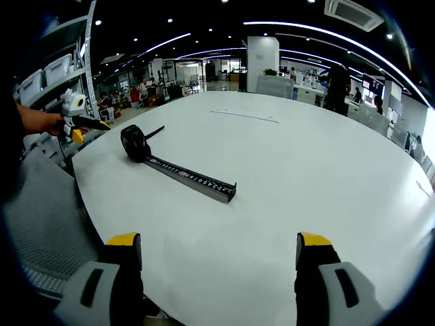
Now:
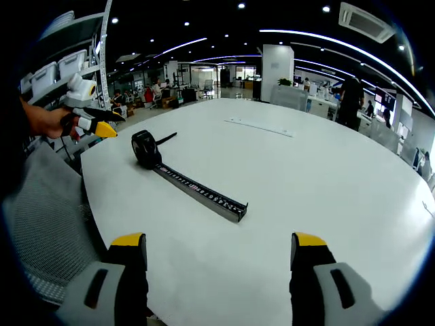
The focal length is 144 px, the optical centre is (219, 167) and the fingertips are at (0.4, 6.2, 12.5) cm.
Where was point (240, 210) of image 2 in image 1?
[229, 190]
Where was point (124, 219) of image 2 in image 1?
[118, 212]
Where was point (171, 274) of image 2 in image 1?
[167, 268]
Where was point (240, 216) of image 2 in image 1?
[230, 196]
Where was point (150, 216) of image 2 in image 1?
[143, 208]
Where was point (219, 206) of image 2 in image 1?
[209, 189]
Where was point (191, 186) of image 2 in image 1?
[180, 173]
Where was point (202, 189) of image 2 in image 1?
[191, 175]
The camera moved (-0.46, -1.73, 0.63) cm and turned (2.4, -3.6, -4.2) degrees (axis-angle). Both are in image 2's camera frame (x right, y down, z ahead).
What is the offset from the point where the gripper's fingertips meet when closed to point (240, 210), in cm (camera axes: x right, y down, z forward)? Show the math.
Match in image 1: (229, 190)
Lens distortion: small
Without the rotation = (229, 190) rotated by (-2.4, 3.6, 4.2) degrees = (236, 197)
Disparity in y = 197 - 210 = -13 px
Pixels from centre = 197 - 167 = 30 px
Depth = (focal length * move down - pixels from centre * move ahead) / disparity = (144 * (-1.73) - 30 * 0.63) / (-13) = (-249.12 - 18.9) / (-13) = -268.02 / (-13) = 20.6 cm
Right of the camera = (x - centre x) * depth / focal length = (240 - 219) * 20.6 / 144 = 3.0 cm
Down from the camera = (y - centre y) * depth / focal length = (210 - 167) * 20.6 / 144 = 6.2 cm
From the fingertips = (right, down, depth) - fingertips = (3.0, 6.2, 20.6) - (0.4, 6.2, 12.5) = (2.6, 0.0, 8.1) cm
Between the fingers? no
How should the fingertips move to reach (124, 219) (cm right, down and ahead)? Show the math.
Match in image 1: (118, 212)
Lens distortion: too large to triangulate
Depth ~ 20.1 cm
Right of the camera ~ -16.9 cm
Down from the camera ~ 9.0 cm
From the fingertips = (right, down, depth) - fingertips = (-16.9, 9.0, 20.1) - (0.4, 6.2, 12.5) = (-17.3, 2.8, 7.6) cm
Between the fingers? no
